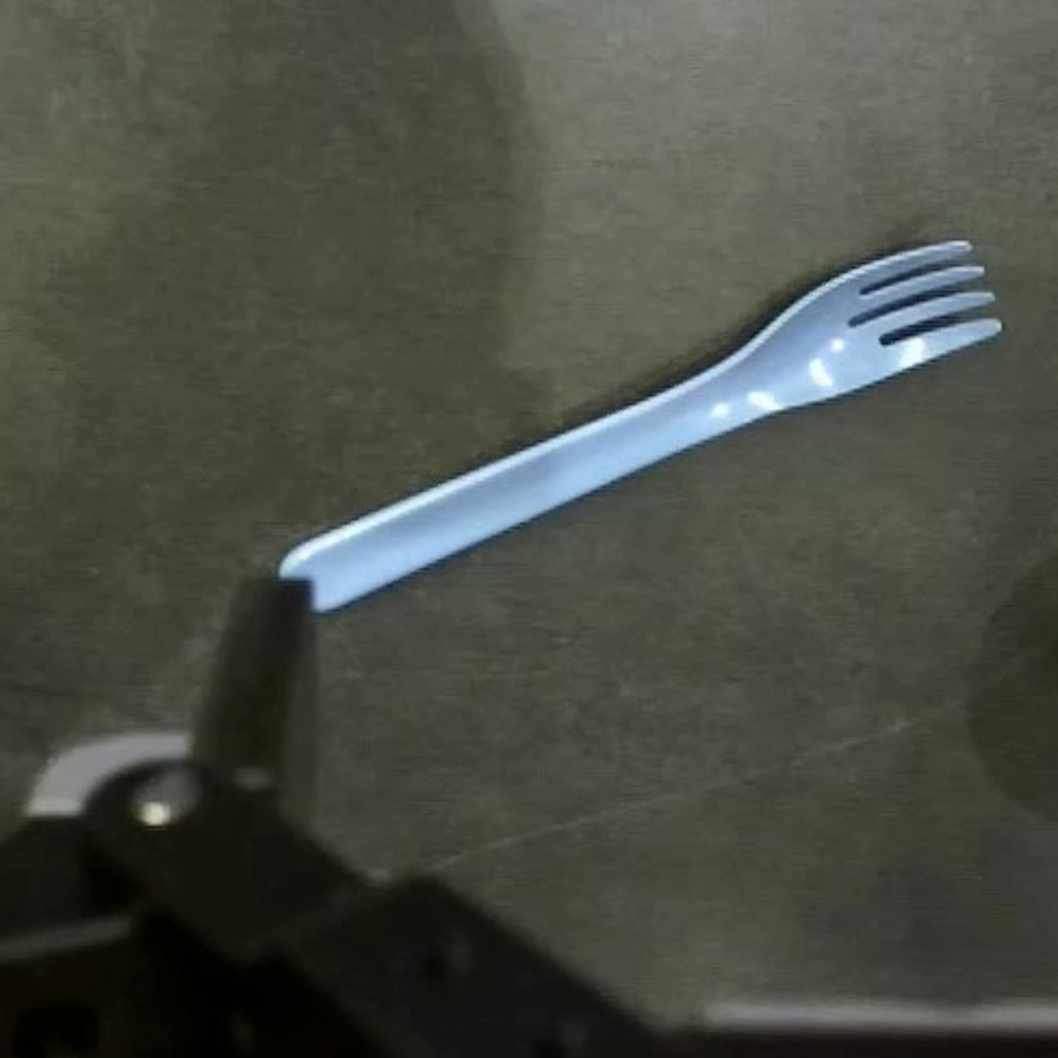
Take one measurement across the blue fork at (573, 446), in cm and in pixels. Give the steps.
Physical size ≈ 17.6 cm
Edges: (279, 568), (981, 279)
Apparent size = √((981 − 279)² + (568 − 279)²) = 759 px
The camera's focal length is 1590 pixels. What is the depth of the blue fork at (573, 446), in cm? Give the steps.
Depth = focal length × physical size / apparent size = 1590 × 17.6 / 759 = 36.9 cm
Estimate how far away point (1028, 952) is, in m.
0.432
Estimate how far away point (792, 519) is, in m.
0.384
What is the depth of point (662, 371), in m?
0.369
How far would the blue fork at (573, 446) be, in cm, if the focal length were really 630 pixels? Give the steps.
Depth = focal length × physical size / apparent size = 630 × 17.6 / 759 = 14.6 cm
